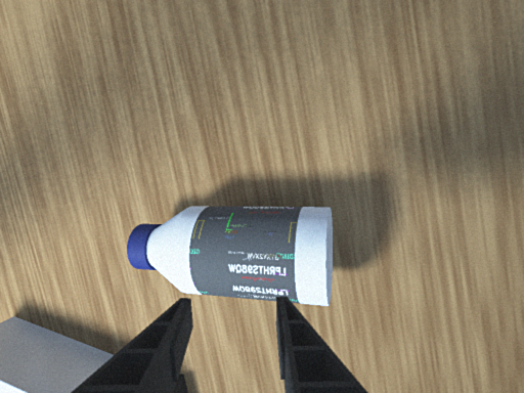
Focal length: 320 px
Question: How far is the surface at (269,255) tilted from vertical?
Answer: roughly 74°

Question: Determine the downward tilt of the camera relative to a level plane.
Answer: roughly 72°

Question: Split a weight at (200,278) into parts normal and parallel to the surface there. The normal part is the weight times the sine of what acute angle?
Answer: roughly 71°

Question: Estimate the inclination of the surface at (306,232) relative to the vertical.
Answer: roughly 48°

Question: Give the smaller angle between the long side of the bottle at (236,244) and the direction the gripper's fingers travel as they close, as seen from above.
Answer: roughly 2°

